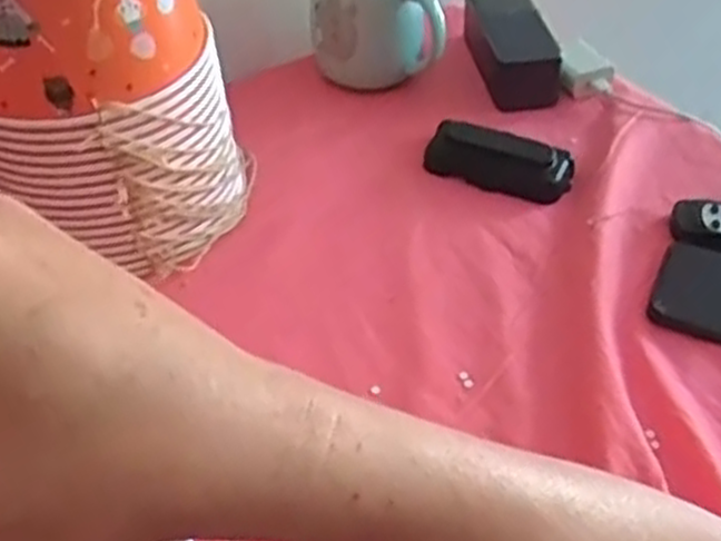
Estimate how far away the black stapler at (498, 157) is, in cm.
65.7
